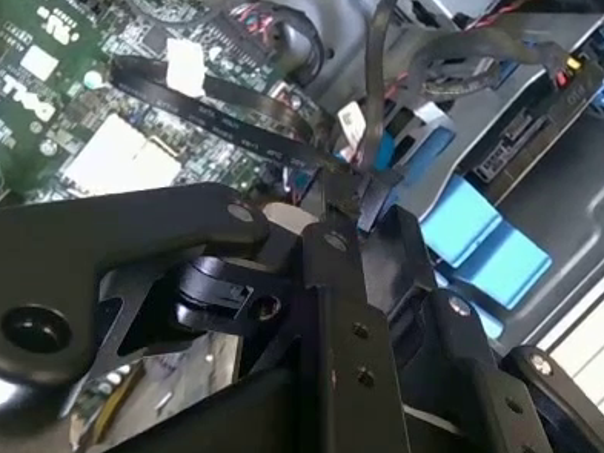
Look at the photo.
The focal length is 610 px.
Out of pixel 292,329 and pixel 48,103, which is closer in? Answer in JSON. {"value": "pixel 292,329"}
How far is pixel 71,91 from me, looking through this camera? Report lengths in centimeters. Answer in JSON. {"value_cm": 31.0}
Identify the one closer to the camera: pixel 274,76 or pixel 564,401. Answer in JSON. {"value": "pixel 564,401"}
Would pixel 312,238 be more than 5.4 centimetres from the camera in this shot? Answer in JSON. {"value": true}
